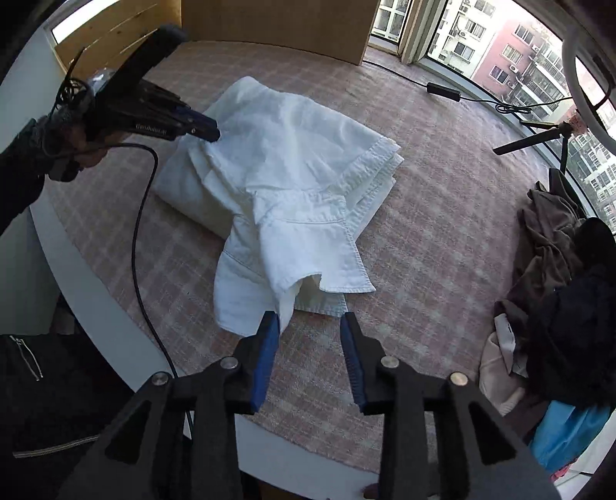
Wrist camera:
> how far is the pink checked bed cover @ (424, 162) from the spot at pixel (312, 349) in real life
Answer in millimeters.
Approx. 262 millimeters
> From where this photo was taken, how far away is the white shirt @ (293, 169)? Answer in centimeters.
Approx. 20.2 centimeters
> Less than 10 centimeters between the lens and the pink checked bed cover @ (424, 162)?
No
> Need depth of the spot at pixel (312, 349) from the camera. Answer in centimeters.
Approx. 19.7 centimeters
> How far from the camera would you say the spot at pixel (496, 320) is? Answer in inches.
Approx. 8.0 inches
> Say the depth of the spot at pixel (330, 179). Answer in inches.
Approx. 8.2 inches
